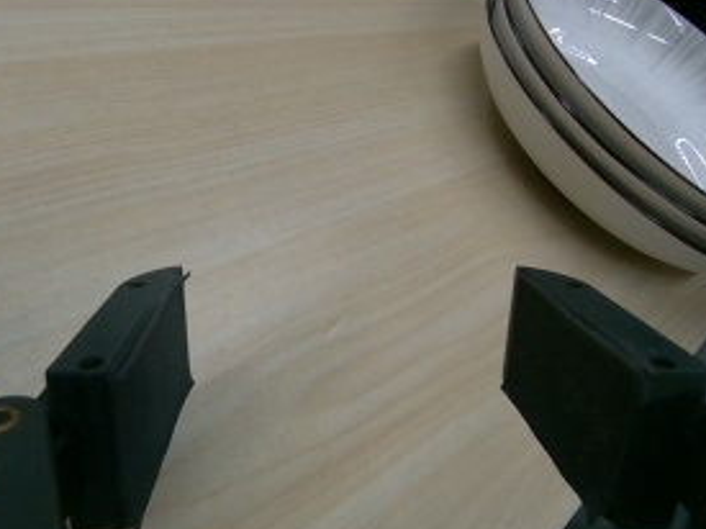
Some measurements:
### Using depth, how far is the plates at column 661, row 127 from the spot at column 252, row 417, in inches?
approximately 11.1 inches

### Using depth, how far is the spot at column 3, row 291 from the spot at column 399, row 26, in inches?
approximately 8.6 inches

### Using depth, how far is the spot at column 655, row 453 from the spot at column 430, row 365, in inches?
approximately 3.9 inches

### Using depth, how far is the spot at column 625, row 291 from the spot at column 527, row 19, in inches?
approximately 4.7 inches

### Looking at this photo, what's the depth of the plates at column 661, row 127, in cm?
approximately 31.2 centimeters

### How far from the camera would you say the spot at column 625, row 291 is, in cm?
approximately 24.4 centimeters

